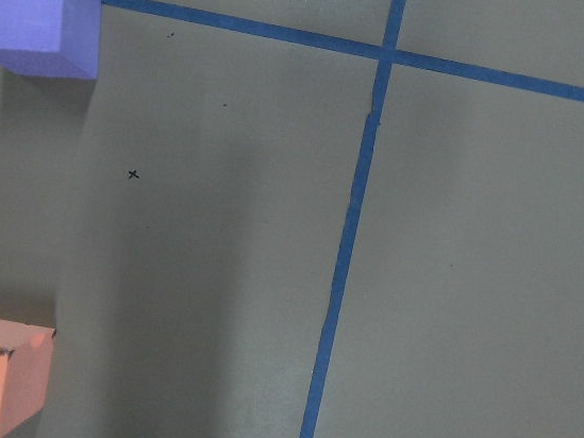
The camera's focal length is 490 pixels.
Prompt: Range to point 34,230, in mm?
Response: about 361 millimetres

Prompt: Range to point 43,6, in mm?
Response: about 302 millimetres

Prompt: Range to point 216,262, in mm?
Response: about 363 millimetres

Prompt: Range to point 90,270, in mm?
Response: about 362 millimetres

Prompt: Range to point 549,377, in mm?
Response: about 365 millimetres

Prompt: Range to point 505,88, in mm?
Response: about 365 millimetres

